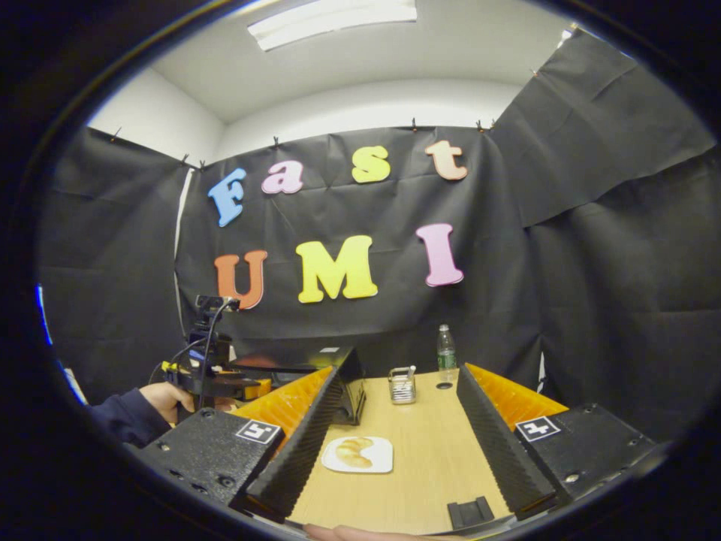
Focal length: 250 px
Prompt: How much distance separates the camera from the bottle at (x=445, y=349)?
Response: That's 695 millimetres.

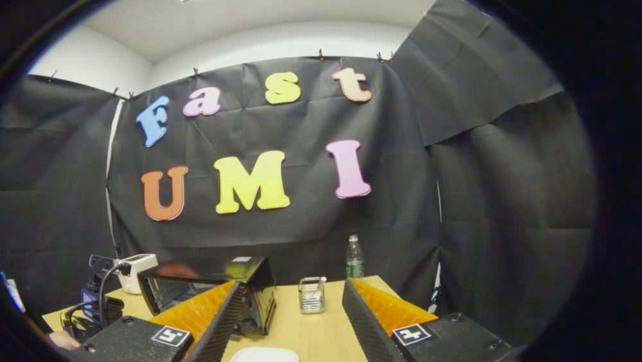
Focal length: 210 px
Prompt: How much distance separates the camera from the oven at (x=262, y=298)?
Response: That's 396 millimetres.

